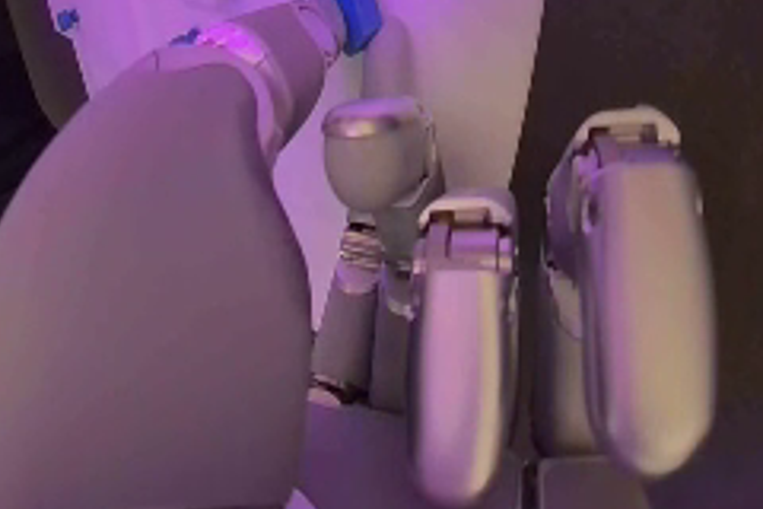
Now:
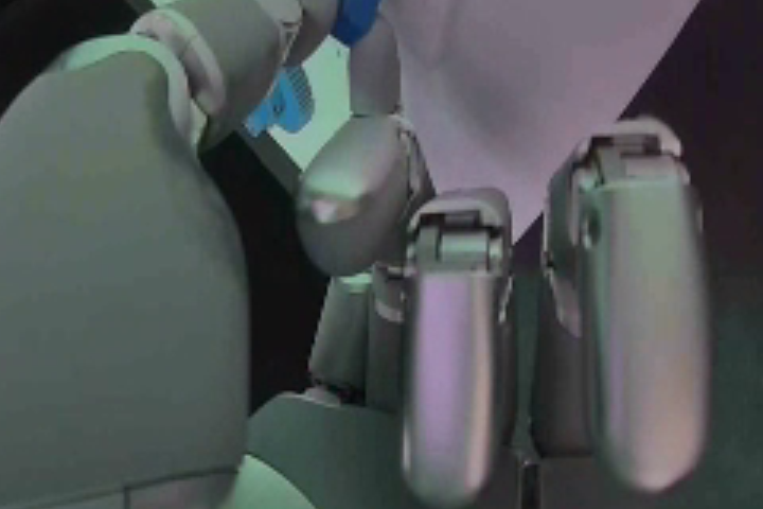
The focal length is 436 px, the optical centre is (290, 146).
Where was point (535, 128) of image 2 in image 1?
[473, 78]
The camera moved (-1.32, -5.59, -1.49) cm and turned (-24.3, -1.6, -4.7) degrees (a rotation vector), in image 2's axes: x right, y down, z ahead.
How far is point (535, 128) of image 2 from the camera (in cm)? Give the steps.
Match in image 1: (473, 78)
Lens distortion: too large to triangulate
Depth ≈ 11.9 cm
